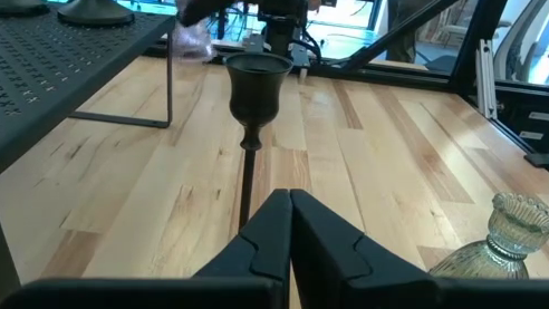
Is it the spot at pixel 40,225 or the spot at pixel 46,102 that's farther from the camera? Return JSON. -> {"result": "spot at pixel 40,225"}
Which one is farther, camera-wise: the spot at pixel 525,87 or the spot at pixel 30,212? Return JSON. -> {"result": "spot at pixel 525,87"}
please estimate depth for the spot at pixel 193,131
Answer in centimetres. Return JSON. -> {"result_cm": 46.5}
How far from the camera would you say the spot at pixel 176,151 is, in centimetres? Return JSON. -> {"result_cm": 41.9}
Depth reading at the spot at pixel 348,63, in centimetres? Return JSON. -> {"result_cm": 72.6}
